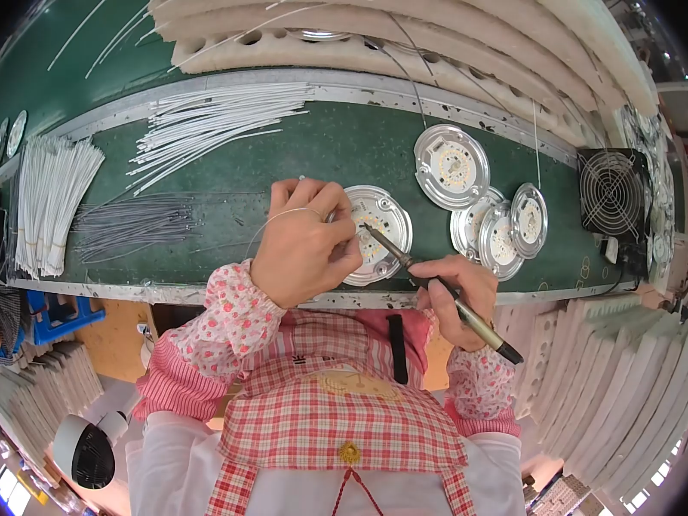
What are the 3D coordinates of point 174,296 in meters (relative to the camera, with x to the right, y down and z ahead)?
(-0.200, 0.044, 0.262)

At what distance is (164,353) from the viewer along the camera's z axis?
0.758ft

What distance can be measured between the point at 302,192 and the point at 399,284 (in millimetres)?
152

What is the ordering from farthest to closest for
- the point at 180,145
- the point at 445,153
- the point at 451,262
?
the point at 445,153, the point at 180,145, the point at 451,262

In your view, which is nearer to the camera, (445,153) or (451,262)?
(451,262)

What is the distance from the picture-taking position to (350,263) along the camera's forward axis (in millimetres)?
243

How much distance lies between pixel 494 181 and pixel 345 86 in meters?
0.223

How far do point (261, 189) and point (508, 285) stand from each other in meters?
0.350

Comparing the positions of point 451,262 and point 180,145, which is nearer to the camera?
point 451,262

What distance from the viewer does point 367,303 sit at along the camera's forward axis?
29.9 centimetres

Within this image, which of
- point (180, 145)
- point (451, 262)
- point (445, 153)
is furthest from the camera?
point (445, 153)

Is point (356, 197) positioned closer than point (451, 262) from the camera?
No

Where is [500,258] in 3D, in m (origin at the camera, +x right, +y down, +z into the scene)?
(0.211, -0.001, 0.311)

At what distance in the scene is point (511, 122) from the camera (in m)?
0.288

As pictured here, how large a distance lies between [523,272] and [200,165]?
0.451 metres

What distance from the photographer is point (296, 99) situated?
25.0 centimetres

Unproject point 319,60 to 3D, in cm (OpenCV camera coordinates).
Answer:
(-2.6, -22.4, 23.7)

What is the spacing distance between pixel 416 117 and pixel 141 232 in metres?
0.353

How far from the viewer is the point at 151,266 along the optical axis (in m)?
0.256

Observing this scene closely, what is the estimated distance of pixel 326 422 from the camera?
183 mm

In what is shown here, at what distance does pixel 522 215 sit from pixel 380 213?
20.9 cm

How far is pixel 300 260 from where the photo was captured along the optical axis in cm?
20.9

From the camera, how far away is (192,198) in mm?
249
